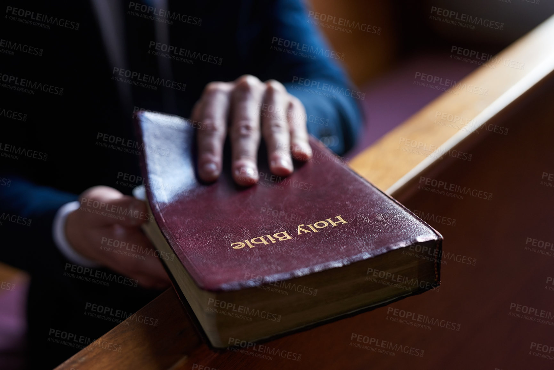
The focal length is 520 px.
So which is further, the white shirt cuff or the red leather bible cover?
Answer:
the white shirt cuff
